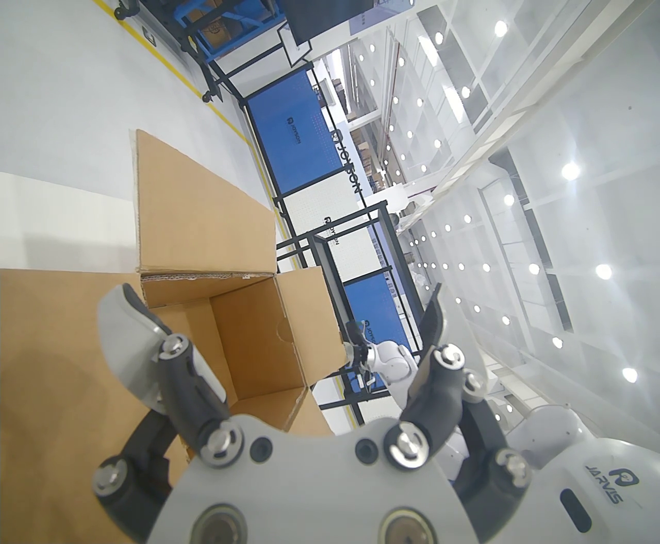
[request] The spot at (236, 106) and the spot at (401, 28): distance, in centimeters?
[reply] 316.7 cm
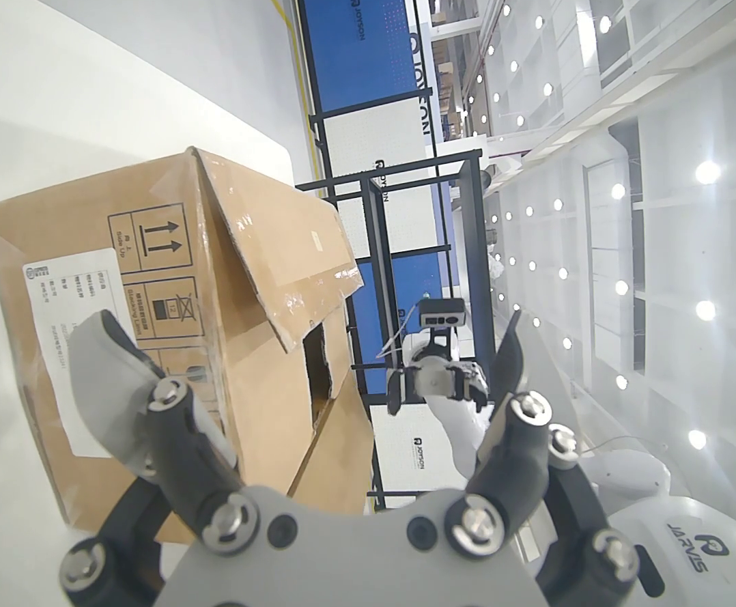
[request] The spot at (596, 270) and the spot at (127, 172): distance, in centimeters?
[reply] 571.2 cm
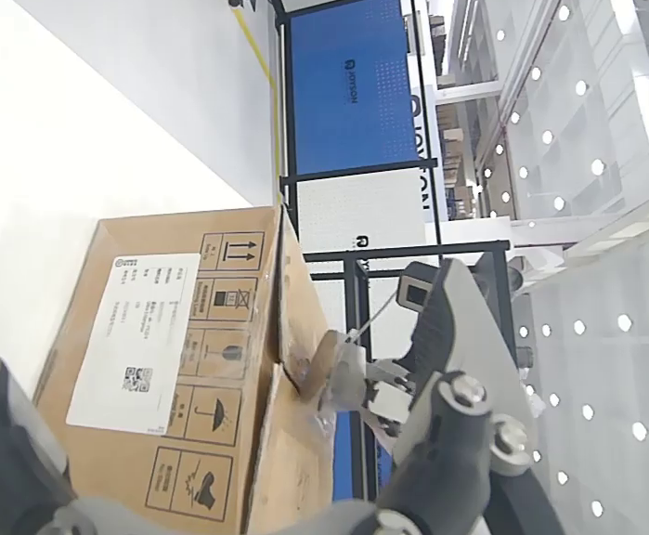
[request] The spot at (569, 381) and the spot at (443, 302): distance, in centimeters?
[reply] 645.1 cm
